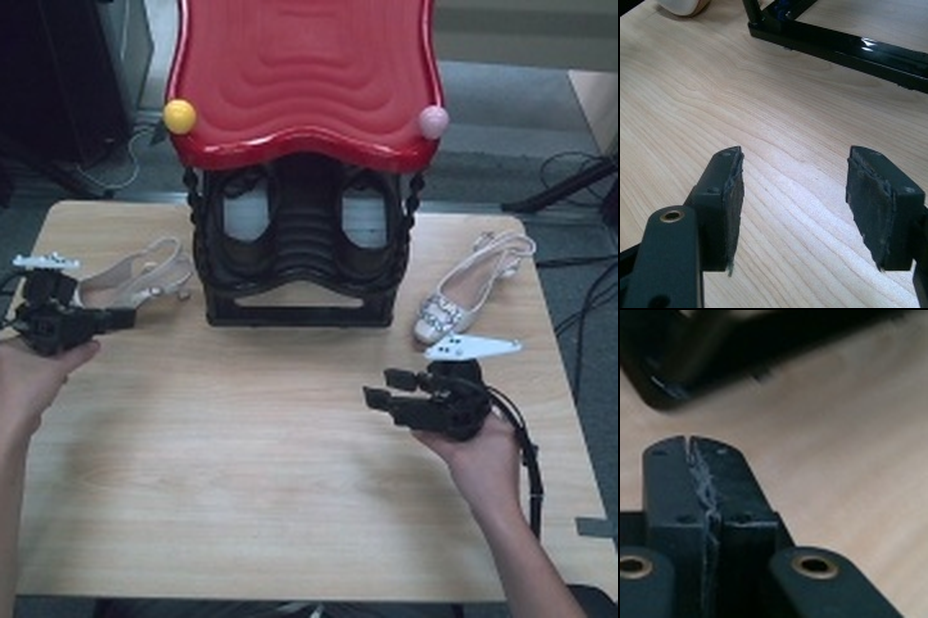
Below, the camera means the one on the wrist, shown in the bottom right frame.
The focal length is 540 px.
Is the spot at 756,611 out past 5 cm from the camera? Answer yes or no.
yes

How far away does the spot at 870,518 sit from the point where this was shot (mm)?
~270 mm

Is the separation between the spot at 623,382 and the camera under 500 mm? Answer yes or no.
yes

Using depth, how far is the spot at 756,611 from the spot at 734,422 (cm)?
~17.3 cm

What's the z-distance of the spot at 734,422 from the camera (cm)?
~25.2 cm

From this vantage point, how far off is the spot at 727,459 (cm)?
~10.7 cm

